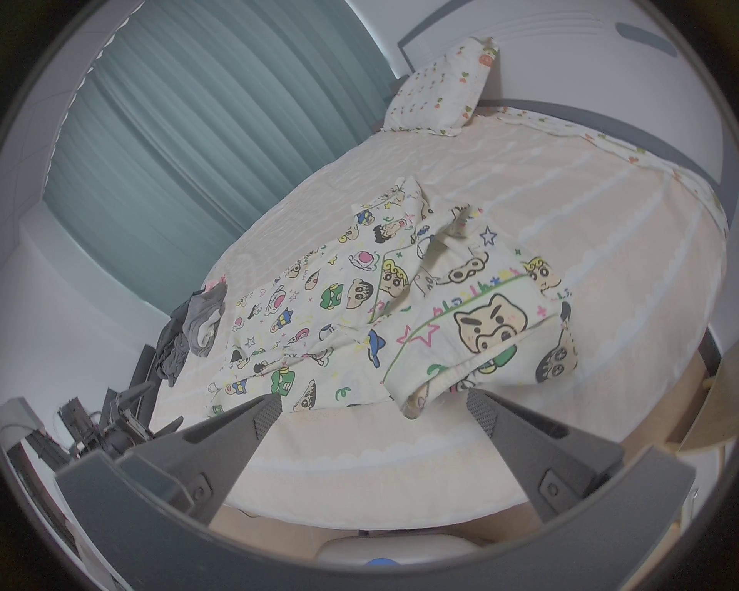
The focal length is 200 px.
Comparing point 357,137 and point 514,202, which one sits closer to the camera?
point 514,202

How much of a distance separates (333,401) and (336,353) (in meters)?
0.057

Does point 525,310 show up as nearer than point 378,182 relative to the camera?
Yes

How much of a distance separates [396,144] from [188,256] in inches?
77.80

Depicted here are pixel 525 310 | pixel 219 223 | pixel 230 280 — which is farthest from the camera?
pixel 219 223

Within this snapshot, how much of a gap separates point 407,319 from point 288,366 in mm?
193

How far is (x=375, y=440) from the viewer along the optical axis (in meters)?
0.164

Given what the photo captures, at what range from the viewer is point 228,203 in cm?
130.3

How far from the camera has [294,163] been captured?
4.162 feet

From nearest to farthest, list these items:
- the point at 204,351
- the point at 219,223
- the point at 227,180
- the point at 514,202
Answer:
the point at 514,202, the point at 204,351, the point at 227,180, the point at 219,223

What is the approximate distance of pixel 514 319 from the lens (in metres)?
0.119

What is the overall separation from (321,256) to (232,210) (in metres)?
1.527

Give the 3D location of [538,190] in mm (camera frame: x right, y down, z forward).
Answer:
(251, -156, 217)

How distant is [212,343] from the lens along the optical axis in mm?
506

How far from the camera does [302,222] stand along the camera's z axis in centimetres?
62.0

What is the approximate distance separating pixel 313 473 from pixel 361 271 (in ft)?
0.908

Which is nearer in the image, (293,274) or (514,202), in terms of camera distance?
(514,202)

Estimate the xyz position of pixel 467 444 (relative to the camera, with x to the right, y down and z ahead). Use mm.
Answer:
(79, 120, 128)

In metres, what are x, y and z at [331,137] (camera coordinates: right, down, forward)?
(-0.272, -1.158, 1.213)

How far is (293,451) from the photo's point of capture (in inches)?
7.62

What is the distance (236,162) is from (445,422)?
1.800m

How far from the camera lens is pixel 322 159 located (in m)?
1.302

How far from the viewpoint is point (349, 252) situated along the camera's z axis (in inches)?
13.91
